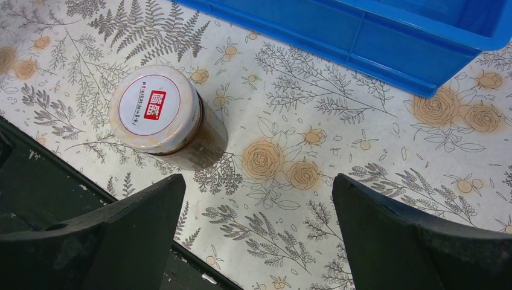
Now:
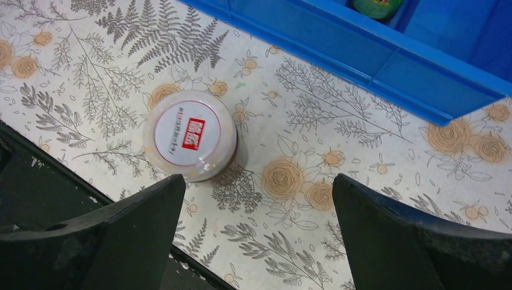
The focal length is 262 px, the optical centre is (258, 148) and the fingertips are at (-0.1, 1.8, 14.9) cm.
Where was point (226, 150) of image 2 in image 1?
[185, 119]
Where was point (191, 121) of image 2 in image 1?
[153, 93]
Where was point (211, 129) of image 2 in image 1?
[171, 100]
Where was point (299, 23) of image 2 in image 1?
[274, 4]
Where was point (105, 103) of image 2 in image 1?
[95, 96]
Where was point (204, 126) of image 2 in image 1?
[164, 97]
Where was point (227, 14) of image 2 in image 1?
[206, 4]
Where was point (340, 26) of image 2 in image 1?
[306, 0]
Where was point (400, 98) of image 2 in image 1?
[380, 71]
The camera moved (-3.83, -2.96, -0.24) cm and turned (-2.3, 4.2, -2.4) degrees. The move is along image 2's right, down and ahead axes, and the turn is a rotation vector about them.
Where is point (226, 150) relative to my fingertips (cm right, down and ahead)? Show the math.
In image 1: (185, 119)
Lens distortion: small
With the camera's turn undone = (185, 119) rotated by (2.3, -4.2, 2.4) degrees = (165, 104)
Disparity in x = 165 - 226 = -61 px
Pixels from centre = 165 - 258 = -93 px
Depth = (focal length · move right - pixels from centre · move ahead) / disparity = (262 · (-3.83) - (-93) · (-0.24)) / (-61) = (-1003.46 - 22.32) / (-61) = -1025.78 / (-61) = 16.8 cm
Right of the camera = (x - centre x) · depth / focal length = (226 - 258) · 16.8 / 262 = -2.1 cm
Down from the camera = (y - centre y) · depth / focal length = (150 - 148) · 16.8 / 262 = 0.1 cm
Offset = (right, down, depth) - fingertips = (-2.1, 0.1, 16.8) - (-0.1, 1.8, 14.9) = (-2.0, -1.7, 1.9) cm
Between the fingers? no
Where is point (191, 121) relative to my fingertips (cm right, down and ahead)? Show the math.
In image 1: (153, 93)
Lens distortion: small
With the camera's turn undone = (153, 93) rotated by (2.3, -4.2, 2.4) degrees = (132, 75)
Disparity in x = 132 - 191 = -59 px
Pixels from centre = 132 - 258 = -126 px
Depth = (focal length · move right - pixels from centre · move ahead) / disparity = (262 · (-3.83) - (-126) · (-0.24)) / (-59) = (-1003.46 - 30.24) / (-59) = -1033.7 / (-59) = 17.5 cm
Right of the camera = (x - centre x) · depth / focal length = (191 - 258) · 17.5 / 262 = -4.5 cm
Down from the camera = (y - centre y) · depth / focal length = (121 - 148) · 17.5 / 262 = -1.8 cm
Offset = (right, down, depth) - fingertips = (-4.5, -1.8, 17.5) - (-0.1, 1.8, 14.9) = (-4.4, -3.6, 2.6) cm
Between the fingers? no
